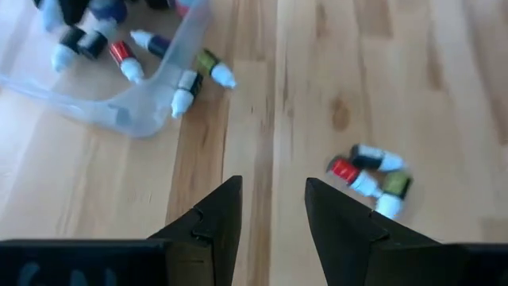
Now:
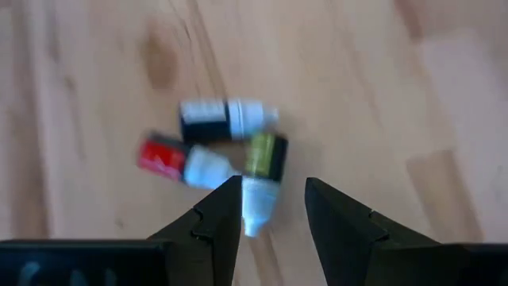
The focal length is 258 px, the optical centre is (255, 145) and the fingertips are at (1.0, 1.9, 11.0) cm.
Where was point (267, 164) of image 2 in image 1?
[398, 189]
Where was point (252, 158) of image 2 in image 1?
[388, 183]
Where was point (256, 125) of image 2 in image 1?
[395, 167]
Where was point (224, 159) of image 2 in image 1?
[375, 181]
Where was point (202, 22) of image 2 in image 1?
[368, 97]
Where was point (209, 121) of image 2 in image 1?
[372, 157]
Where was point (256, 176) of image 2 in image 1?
[390, 194]
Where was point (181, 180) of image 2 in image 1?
[348, 186]
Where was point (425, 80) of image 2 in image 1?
out of view
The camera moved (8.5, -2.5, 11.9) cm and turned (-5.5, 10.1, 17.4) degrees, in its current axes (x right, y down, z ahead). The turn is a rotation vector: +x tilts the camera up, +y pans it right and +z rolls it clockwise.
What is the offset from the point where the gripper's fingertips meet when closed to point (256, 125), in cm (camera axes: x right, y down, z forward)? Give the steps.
Same point in image 1: (395, 167)
Lens distortion: small
Corrected for the turn = (395, 167) rotated by (5.5, -10.1, -17.4) degrees = (338, 109)
Disparity in x = 338 - 256 = 82 px
Pixels from centre = 338 - 255 = 83 px
Depth = (focal length * move right - pixels from centre * move ahead) / disparity = (258 * 8.5 - 83 * 11.9) / 82 = (2193 - 987.7) / 82 = 1205.3 / 82 = 14.7 cm
Right of the camera = (x - centre x) * depth / focal length = (256 - 255) * 14.7 / 258 = 0.1 cm
Down from the camera = (y - centre y) * depth / focal length = (125 - 145) * 14.7 / 258 = -1.1 cm
From the fingertips = (right, down, depth) - fingertips = (0.1, -1.1, 14.7) - (1.0, 1.9, 11.0) = (-0.9, -3.0, 3.7) cm
Would the fingertips close on that exact spot? no
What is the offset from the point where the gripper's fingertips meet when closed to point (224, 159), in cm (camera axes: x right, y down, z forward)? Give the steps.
Same point in image 1: (375, 181)
Lens distortion: small
Corrected for the turn = (375, 181) rotated by (5.5, -10.1, -17.4) degrees = (325, 126)
Disparity in x = 325 - 224 = 101 px
Pixels from centre = 325 - 255 = 70 px
Depth = (focal length * move right - pixels from centre * move ahead) / disparity = (258 * 8.5 - 70 * 11.9) / 101 = (2193 - 833) / 101 = 1360 / 101 = 13.5 cm
Right of the camera = (x - centre x) * depth / focal length = (224 - 255) * 13.5 / 258 = -1.6 cm
Down from the camera = (y - centre y) * depth / focal length = (159 - 145) * 13.5 / 258 = 0.7 cm
From the fingertips = (right, down, depth) - fingertips = (-1.6, 0.7, 13.5) - (1.0, 1.9, 11.0) = (-2.6, -1.2, 2.5) cm
Would the fingertips close on that exact spot? no
